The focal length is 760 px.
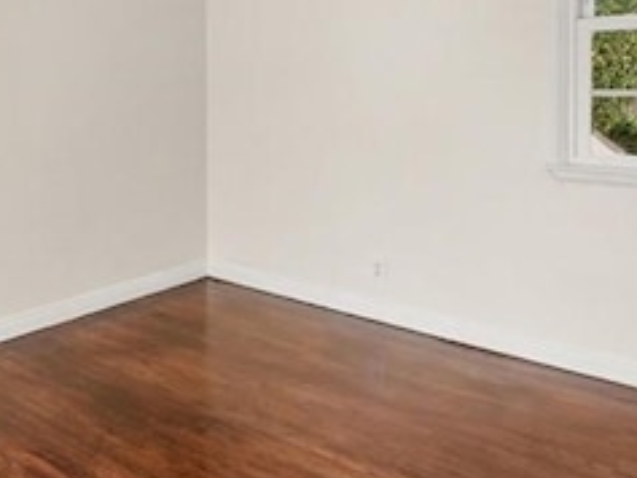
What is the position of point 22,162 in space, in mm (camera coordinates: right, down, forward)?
(-1453, -376, 3531)

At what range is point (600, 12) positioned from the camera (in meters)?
3.30

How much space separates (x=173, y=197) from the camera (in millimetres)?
4452

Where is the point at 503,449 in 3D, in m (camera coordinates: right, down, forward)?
(0.61, 0.70, 2.77)

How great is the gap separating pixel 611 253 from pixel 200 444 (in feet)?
6.15

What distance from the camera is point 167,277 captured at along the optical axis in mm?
4479

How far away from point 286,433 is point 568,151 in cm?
171

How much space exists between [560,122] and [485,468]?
5.03 ft

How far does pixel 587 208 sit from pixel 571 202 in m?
0.07

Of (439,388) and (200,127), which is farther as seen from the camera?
(200,127)

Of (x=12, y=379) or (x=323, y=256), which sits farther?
(x=323, y=256)

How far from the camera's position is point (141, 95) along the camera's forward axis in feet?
13.6

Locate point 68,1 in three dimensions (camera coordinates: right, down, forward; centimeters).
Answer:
(-128, -121, 362)

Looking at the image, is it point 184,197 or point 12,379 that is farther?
point 184,197

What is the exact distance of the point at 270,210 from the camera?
4430 millimetres

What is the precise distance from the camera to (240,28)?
14.3 feet

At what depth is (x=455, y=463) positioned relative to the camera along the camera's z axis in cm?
266

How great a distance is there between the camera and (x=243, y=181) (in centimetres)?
452

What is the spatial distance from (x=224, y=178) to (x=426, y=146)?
4.52 ft

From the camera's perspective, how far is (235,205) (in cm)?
458

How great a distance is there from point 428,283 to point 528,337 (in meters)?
0.52
